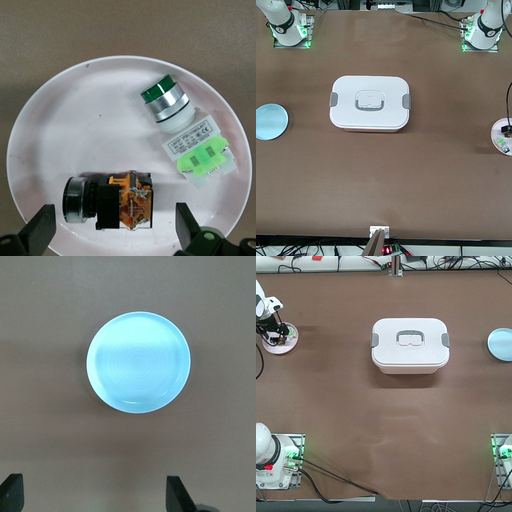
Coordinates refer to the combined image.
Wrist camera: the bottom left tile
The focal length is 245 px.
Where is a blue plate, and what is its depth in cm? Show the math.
Location: (138, 360)
Edges: (86, 362), (190, 362)
Size in the image = 190 − 86 = 104 px
True size ≈ 18.6 cm
Depth = focal length × true size ÷ size in the image = 245 × 18.6 ÷ 104 = 43.8 cm
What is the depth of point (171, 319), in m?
0.425
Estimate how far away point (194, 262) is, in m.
0.395
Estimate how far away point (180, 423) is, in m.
0.493
